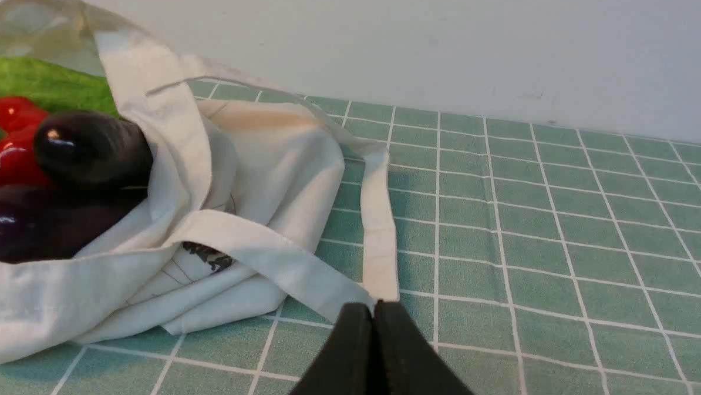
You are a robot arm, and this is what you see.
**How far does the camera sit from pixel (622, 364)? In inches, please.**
3.4 inches or so.

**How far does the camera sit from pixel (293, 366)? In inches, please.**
11.4 inches or so.

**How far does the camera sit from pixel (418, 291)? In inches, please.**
13.7 inches or so.

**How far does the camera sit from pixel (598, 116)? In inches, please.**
21.6 inches or so.

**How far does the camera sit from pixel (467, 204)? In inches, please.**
17.0 inches or so.

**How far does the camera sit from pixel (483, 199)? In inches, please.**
17.3 inches or so.

